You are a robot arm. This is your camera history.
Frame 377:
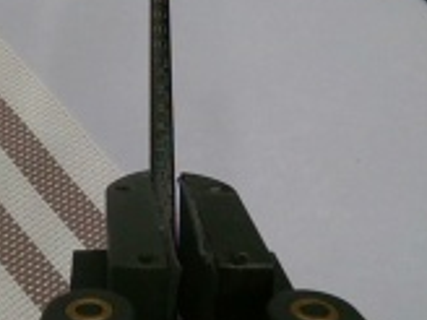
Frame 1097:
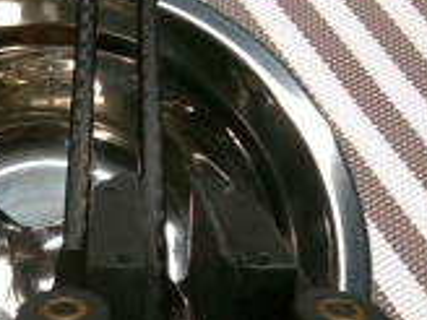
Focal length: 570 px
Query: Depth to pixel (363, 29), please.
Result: approx. 0.217 meters
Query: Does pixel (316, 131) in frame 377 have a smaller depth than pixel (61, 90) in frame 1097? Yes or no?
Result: no
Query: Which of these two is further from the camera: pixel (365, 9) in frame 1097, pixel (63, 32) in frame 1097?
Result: pixel (365, 9) in frame 1097
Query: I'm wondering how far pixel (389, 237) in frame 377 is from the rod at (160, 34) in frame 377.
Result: approx. 0.121 meters
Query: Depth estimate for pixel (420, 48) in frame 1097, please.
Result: approx. 0.219 meters
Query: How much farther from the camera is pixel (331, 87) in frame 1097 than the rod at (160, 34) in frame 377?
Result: 0.083 meters
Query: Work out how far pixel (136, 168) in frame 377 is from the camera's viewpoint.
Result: approx. 0.186 meters
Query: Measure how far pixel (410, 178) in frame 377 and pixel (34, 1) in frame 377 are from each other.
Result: approx. 0.151 meters
